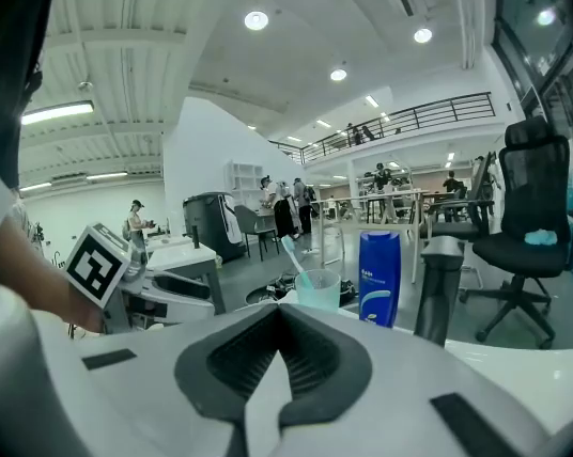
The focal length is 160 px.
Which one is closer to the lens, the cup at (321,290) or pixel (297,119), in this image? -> The cup at (321,290)
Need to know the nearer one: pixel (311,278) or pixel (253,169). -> Pixel (311,278)
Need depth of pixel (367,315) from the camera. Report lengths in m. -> 0.19 metres
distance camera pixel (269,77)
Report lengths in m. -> 4.22 metres
